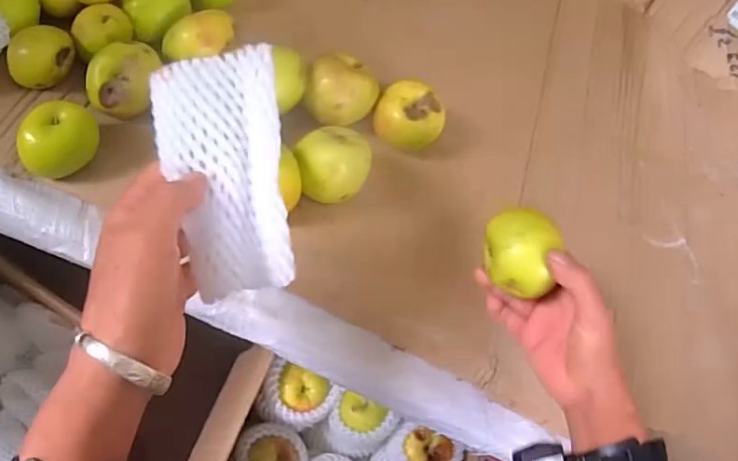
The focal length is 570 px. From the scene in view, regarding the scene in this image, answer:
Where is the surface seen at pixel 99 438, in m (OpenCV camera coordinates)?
(-0.115, 0.084, 0.212)

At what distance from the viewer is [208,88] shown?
0.896ft

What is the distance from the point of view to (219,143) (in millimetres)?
277

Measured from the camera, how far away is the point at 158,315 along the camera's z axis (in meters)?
0.23

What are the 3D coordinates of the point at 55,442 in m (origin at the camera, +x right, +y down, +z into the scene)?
(-0.133, 0.084, 0.203)

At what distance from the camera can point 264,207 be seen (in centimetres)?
28.4

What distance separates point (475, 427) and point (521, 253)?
0.15 meters

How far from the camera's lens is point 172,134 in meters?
0.27

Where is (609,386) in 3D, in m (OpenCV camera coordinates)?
(0.157, 0.092, 0.337)

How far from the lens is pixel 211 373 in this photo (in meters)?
0.64

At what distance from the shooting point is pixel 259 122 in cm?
27.8

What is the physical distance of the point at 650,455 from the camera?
0.32 m

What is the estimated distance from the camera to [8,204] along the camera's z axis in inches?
14.69

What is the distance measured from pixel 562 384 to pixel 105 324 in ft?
0.95
